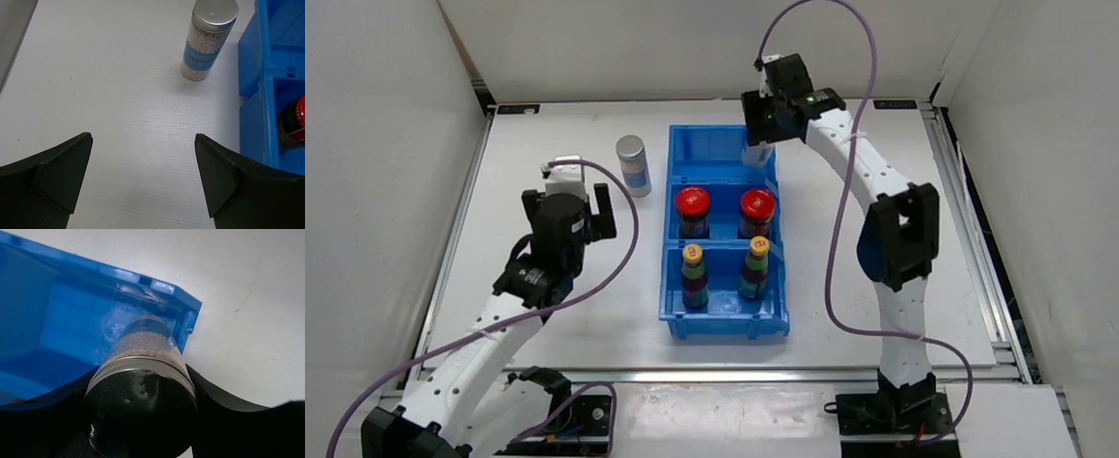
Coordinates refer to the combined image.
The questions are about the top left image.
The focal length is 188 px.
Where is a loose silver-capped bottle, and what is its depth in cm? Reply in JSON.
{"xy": [208, 40], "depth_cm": 26.4}
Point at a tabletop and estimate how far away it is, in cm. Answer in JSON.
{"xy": [109, 86], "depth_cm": 38.0}
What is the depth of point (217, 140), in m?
0.34
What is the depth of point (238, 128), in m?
0.34
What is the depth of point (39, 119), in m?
0.36
